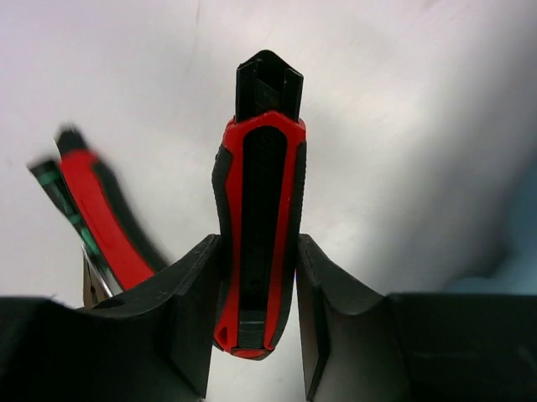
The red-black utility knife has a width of 3 cm.
